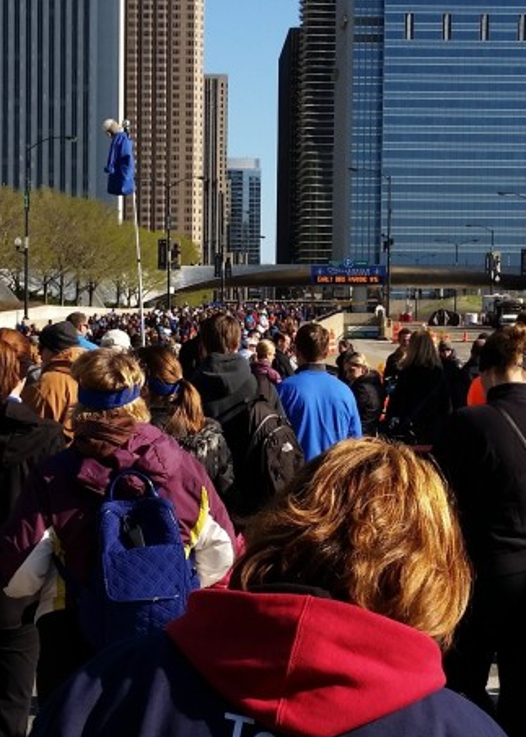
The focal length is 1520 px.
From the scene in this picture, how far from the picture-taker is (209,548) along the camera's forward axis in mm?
5344

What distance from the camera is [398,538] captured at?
2318 mm

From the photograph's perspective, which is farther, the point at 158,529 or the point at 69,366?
the point at 69,366

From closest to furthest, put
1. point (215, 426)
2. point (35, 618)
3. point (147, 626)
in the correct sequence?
point (147, 626)
point (35, 618)
point (215, 426)

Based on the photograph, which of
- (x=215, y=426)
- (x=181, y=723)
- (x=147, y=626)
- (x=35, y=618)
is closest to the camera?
(x=181, y=723)

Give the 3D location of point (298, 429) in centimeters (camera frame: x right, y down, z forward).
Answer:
(21, 35, 890)

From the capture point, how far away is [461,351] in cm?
5257

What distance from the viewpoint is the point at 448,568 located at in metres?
2.37

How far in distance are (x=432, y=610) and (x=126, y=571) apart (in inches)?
98.7

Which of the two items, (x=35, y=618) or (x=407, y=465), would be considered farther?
(x=35, y=618)

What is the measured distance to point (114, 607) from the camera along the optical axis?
4.71 meters

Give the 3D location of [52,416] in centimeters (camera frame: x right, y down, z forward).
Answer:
(-90, 20, 658)

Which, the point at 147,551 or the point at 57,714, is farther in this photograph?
the point at 147,551

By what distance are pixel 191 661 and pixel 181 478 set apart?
3096 mm

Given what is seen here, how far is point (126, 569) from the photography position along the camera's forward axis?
470 centimetres

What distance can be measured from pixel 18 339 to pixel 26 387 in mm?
236

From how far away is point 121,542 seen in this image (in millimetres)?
4735

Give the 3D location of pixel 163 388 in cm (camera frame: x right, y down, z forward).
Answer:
(-51, 10, 791)

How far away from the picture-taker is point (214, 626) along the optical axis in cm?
214

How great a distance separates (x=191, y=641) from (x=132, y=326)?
117ft

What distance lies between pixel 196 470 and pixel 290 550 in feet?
9.99

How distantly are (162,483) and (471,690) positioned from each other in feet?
6.76

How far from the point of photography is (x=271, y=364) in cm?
1522
